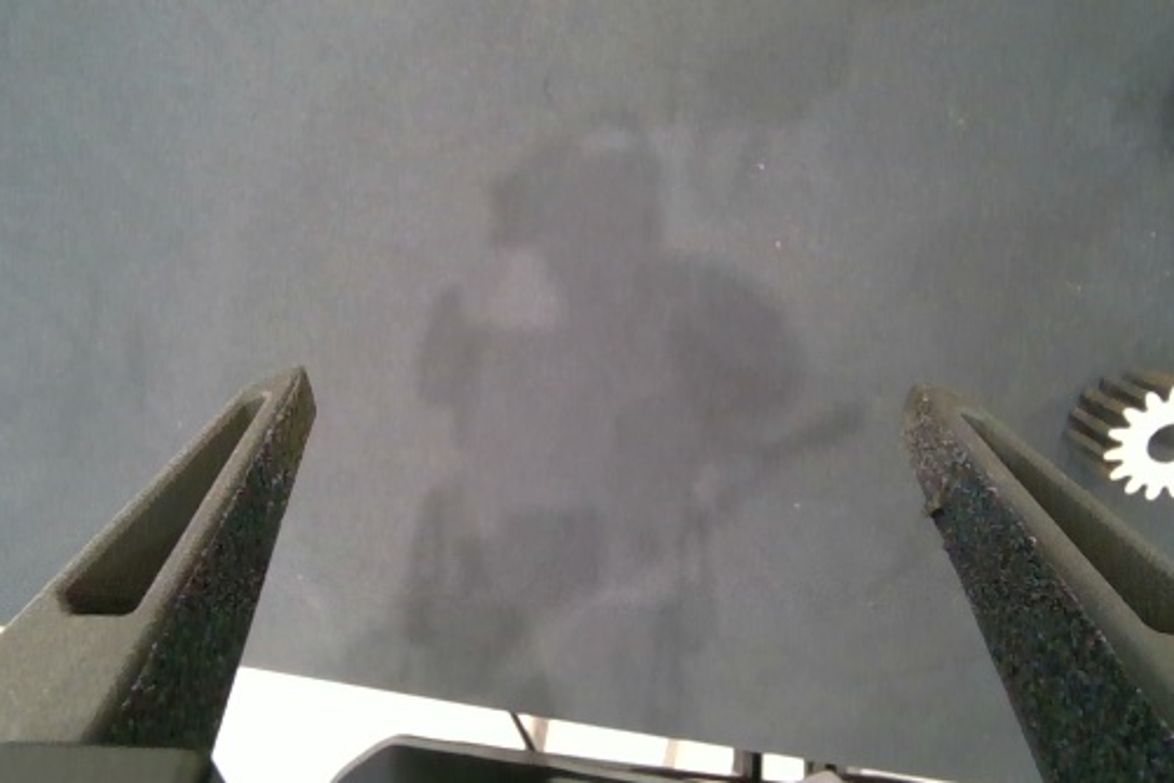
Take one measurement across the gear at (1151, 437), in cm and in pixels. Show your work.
Real size ≈ 4.4 cm
Endpoints: (1151, 376), (1151, 498)
Size in pixels = 498 − 376 = 122 px
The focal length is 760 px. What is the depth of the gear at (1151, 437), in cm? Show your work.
Distance = focal length × real size / size in pixels = 760 × 4.4 / 122 = 27.4 cm
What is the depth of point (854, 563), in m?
0.317
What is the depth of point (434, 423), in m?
0.310
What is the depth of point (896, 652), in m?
0.330
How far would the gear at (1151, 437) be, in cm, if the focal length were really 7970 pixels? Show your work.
Distance = focal length × real size / size in pixels = 7970 × 4.4 / 122 = 287.4 cm
